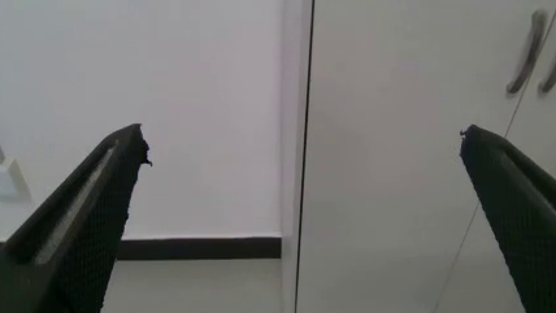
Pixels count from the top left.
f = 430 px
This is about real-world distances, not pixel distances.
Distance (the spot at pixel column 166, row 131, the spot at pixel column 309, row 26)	50 cm
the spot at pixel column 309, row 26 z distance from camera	44 cm
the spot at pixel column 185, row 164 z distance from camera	91 cm
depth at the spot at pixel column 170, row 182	93 cm
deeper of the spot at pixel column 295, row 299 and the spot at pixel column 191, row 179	the spot at pixel column 191, row 179
